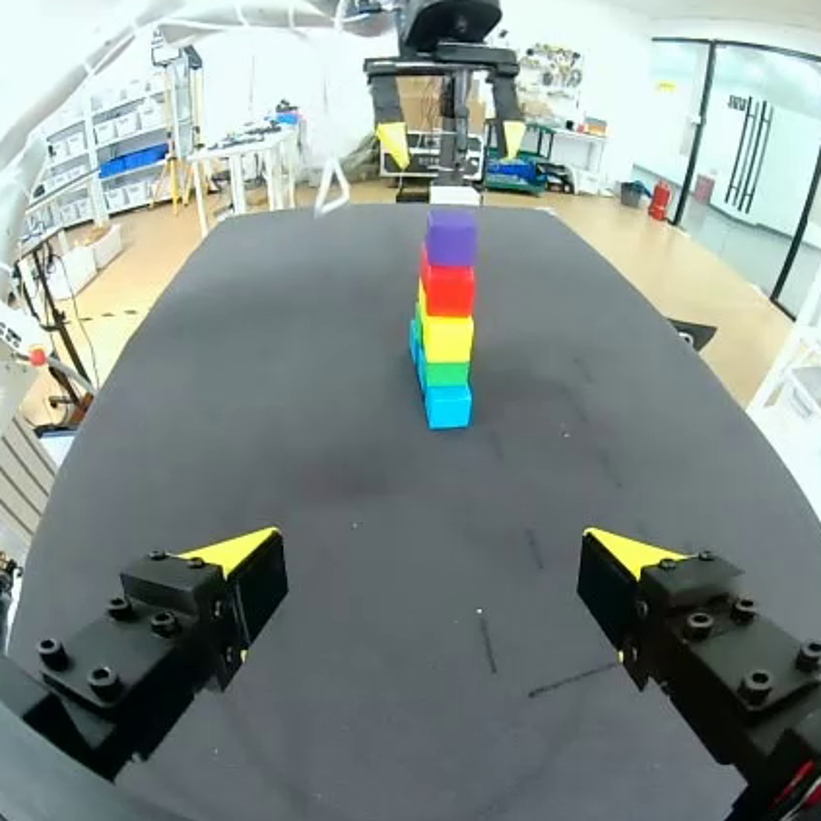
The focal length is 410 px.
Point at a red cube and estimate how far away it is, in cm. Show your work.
Pixel: (449, 288)
Edge pixels: (422, 281), (476, 285)
Apparent size = sqrt((476 - 422)^2 + (285 - 281)^2) = 54 px
True size ≈ 3.5 cm
Distance from the camera = focal length * true size / apparent size = 410 * 3.5 / 54 = 26.6 cm
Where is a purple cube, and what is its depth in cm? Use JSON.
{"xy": [449, 229], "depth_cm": 24.3}
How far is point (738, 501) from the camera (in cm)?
27.1
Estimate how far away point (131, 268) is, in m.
2.21
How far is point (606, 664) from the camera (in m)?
0.18
